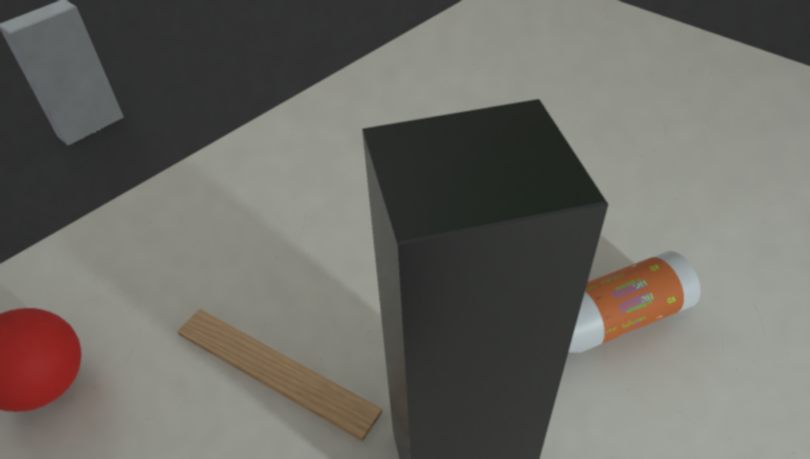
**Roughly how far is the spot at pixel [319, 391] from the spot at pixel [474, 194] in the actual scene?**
approx. 27.9 cm

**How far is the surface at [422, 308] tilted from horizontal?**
approx. 90°

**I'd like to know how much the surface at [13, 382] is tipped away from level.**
approx. 62°

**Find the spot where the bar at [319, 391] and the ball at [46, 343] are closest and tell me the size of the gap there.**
approx. 6.7 cm

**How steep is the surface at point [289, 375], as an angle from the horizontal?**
approx. 0°

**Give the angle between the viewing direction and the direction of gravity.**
approx. 44°

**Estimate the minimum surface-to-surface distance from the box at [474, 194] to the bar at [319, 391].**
approx. 1.4 cm

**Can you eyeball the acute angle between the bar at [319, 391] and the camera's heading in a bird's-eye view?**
approx. 57°

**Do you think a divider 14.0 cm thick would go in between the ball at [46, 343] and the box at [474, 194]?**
yes

